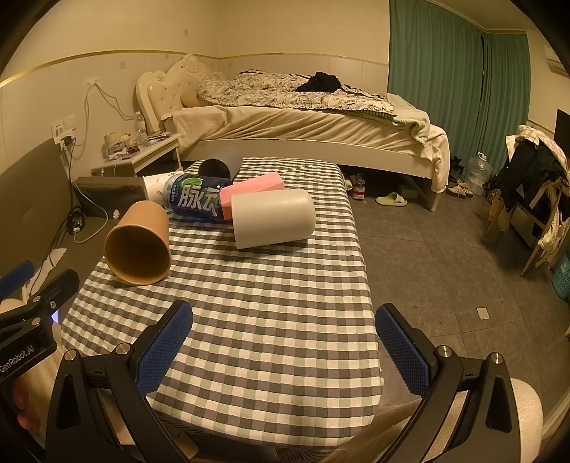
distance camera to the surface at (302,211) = 10.5 inches.
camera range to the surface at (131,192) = 26.0 inches.
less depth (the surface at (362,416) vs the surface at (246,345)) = The surface at (362,416).
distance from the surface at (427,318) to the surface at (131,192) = 49.5 inches.
